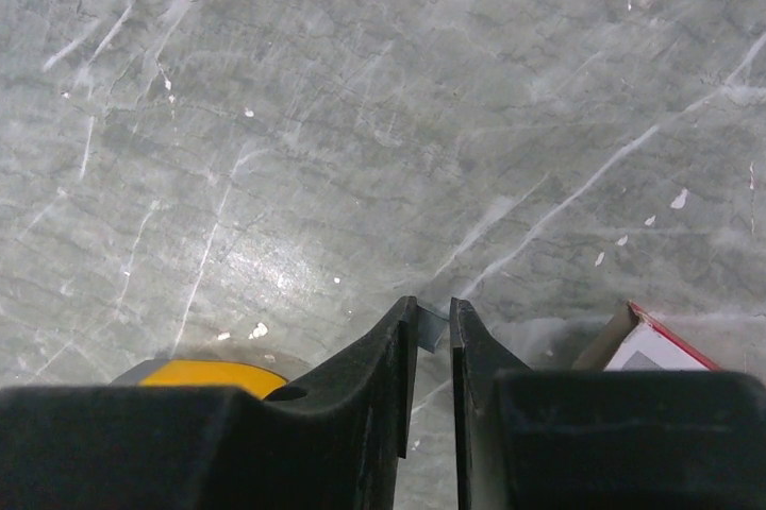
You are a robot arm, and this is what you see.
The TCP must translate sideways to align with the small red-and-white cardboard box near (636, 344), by 6.1 centimeters to the right.
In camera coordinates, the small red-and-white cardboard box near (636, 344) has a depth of 13.8 centimeters.
